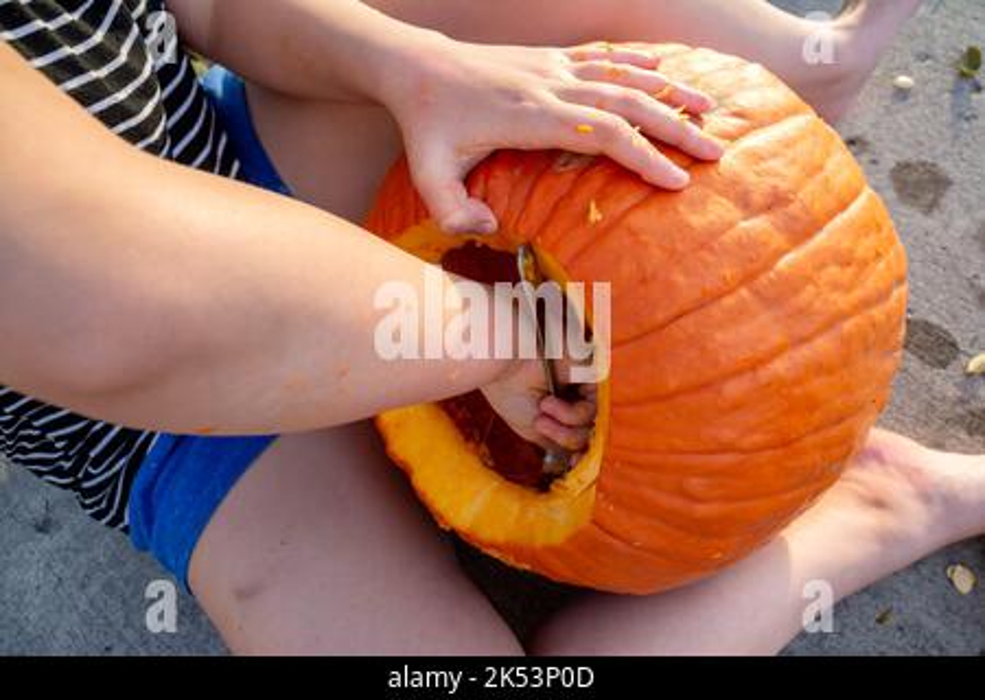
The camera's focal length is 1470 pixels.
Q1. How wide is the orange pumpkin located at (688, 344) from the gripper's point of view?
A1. ~0.285 metres.

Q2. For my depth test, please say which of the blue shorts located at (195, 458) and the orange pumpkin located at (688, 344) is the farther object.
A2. The blue shorts.

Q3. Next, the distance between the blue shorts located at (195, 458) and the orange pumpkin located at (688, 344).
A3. ~0.321 metres.

